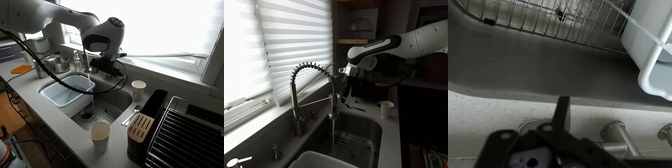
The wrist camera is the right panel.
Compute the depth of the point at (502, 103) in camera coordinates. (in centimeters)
35.2 centimeters.
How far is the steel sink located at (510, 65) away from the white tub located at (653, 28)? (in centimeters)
28.5 centimeters.
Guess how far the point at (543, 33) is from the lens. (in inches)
21.6 inches.
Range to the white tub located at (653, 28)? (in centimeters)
44.4 centimeters.
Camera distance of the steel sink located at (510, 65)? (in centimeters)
42.6 centimeters.
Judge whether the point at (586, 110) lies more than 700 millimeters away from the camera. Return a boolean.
False
